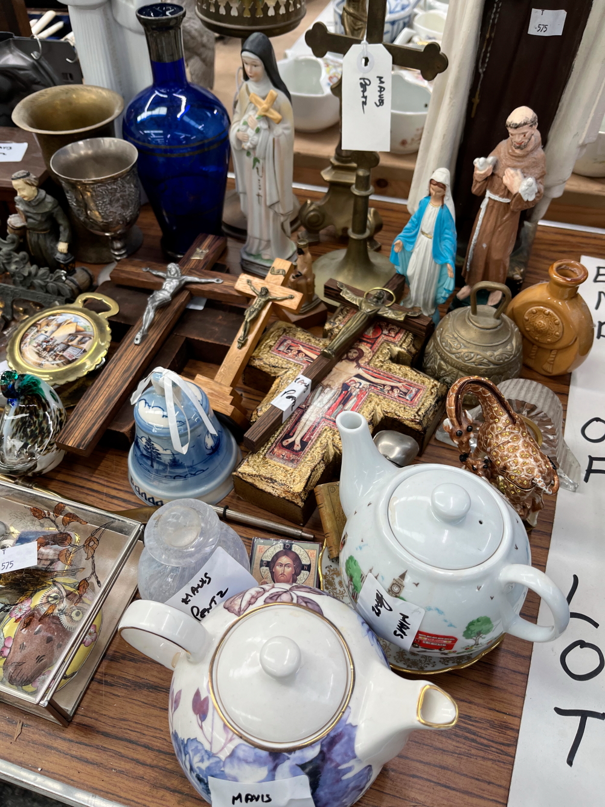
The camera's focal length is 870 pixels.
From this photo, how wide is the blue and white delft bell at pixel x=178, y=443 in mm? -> 75
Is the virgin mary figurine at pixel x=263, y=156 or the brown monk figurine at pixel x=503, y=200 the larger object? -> virgin mary figurine
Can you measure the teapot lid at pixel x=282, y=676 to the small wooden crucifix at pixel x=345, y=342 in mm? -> 303
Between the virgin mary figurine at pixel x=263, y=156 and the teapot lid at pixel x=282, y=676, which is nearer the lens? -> teapot lid
